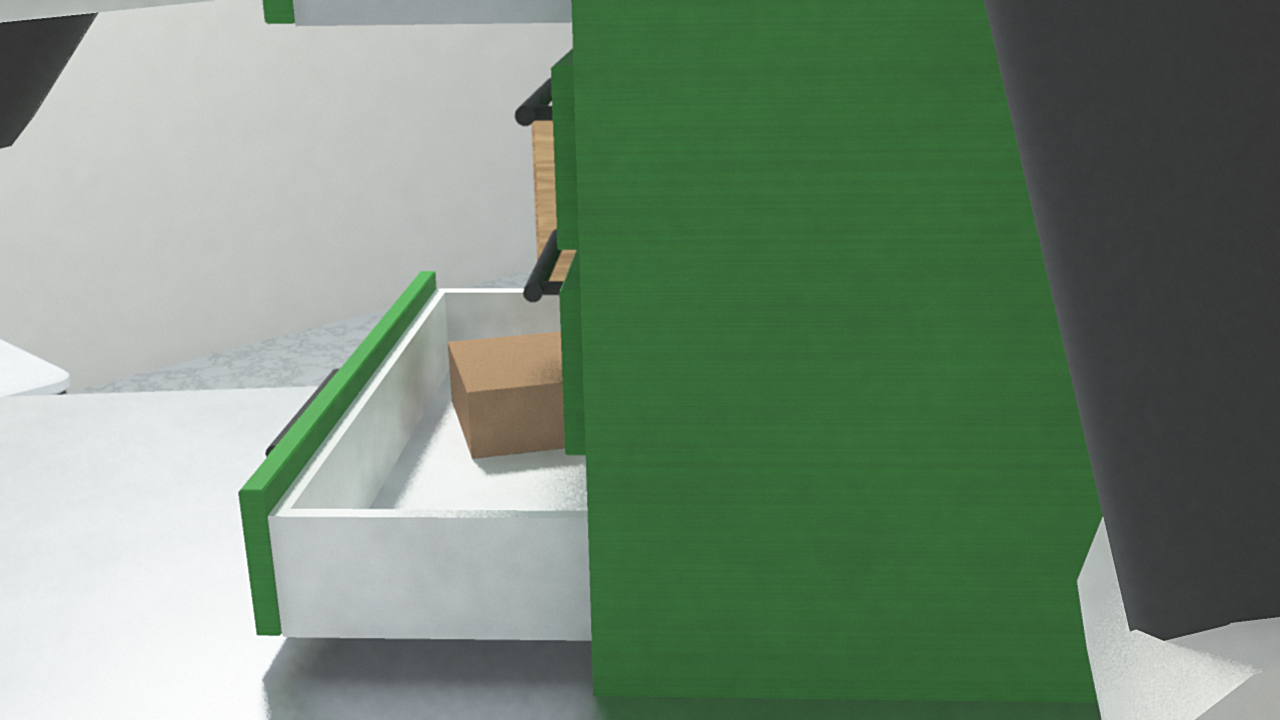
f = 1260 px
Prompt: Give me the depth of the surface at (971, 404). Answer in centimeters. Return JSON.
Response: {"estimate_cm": 53.1}

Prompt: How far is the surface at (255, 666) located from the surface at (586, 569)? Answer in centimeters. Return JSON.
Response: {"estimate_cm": 17.1}

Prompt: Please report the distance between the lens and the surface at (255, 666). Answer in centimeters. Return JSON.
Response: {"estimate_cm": 61.4}

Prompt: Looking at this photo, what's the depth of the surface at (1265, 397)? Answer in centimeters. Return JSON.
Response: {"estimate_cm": 22.1}

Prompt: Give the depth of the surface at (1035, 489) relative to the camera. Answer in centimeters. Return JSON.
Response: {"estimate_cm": 54.2}

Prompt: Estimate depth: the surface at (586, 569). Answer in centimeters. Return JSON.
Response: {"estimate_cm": 59.2}

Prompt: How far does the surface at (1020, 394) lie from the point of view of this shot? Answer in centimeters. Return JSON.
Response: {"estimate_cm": 52.9}

